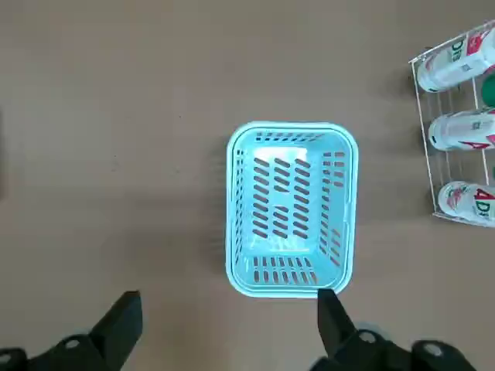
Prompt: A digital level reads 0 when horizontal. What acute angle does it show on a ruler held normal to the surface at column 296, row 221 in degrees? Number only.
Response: 89

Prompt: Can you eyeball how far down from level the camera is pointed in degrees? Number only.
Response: 86

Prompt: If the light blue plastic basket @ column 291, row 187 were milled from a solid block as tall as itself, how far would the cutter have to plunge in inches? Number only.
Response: 6.0

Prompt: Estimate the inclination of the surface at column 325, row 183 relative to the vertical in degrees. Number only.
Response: 5

